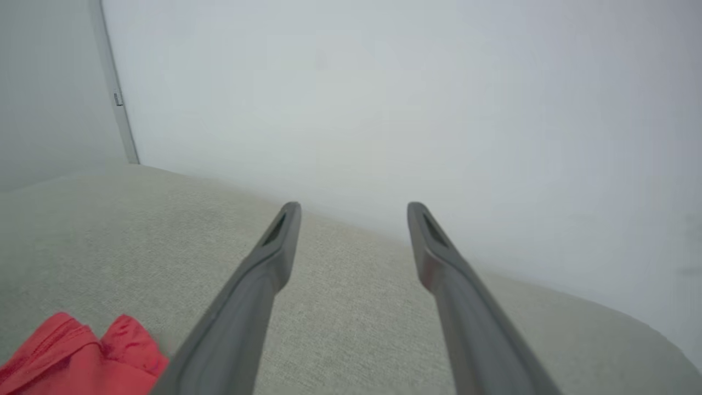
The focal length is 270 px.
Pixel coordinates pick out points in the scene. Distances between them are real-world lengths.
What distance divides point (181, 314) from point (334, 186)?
410mm

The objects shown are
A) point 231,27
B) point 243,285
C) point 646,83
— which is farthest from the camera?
point 231,27

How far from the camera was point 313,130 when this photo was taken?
59.9 cm

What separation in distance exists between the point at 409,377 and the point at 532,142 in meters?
0.421

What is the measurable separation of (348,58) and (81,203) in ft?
1.738

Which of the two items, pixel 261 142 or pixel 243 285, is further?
pixel 261 142

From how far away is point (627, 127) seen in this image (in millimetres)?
396

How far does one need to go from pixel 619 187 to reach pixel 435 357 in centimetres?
43.4

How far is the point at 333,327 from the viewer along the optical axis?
0.912 ft

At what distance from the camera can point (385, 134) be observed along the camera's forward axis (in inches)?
21.36

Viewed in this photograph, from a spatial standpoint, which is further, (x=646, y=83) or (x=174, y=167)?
(x=174, y=167)

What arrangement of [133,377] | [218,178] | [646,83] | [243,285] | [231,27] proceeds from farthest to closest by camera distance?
[218,178] > [231,27] > [646,83] > [133,377] > [243,285]

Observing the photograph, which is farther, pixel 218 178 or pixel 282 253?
pixel 218 178

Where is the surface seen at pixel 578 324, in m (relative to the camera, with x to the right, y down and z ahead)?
(0.295, 0.167, 0.334)

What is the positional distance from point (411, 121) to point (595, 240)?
1.306 feet

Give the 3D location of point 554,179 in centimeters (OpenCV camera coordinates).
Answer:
(35.8, -2.8, 46.1)

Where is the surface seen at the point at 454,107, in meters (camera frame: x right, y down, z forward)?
(0.187, -0.157, 0.478)

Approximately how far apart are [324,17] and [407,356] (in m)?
0.560

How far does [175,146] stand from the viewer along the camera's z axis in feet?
2.579

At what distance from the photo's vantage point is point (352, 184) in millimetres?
611

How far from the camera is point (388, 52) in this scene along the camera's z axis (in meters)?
0.485

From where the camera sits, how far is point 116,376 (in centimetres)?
19.3

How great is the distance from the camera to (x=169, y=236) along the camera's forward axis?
0.381 m
